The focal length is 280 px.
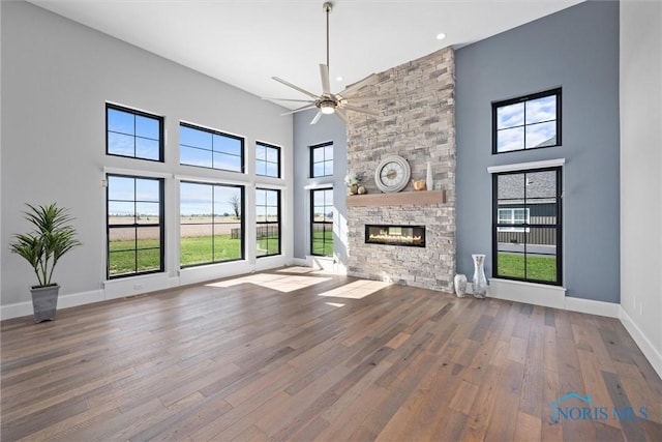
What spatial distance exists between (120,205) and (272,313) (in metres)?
3.16

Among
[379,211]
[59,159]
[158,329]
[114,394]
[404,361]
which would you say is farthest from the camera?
[379,211]

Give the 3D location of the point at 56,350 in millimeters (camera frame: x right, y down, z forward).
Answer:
(-2687, 1265, 2740)

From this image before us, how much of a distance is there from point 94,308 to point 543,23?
757 cm

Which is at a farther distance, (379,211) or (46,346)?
(379,211)

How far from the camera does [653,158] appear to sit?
2.51 meters

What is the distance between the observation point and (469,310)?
12.8 feet

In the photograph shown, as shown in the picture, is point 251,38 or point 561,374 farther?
point 251,38

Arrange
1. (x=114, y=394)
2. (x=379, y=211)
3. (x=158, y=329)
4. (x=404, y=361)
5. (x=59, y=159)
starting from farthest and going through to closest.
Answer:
1. (x=379, y=211)
2. (x=59, y=159)
3. (x=158, y=329)
4. (x=404, y=361)
5. (x=114, y=394)

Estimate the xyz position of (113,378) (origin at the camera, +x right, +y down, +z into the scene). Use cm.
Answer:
(-176, 127, 226)

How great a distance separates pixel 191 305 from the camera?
4062 mm

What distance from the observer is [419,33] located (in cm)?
433

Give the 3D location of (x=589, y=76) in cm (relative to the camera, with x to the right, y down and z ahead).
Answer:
(343, -193, 373)

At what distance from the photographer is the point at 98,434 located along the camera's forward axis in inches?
66.4

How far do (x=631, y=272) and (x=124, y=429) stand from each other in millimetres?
4863

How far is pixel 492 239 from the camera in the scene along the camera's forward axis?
14.7ft

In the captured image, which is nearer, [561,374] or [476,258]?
[561,374]

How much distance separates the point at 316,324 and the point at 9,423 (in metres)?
2.45

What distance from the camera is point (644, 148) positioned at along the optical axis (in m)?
2.70

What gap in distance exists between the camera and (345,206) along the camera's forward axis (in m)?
6.27

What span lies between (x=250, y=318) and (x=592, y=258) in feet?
15.0

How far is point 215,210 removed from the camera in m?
5.93

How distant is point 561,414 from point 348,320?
6.95 feet
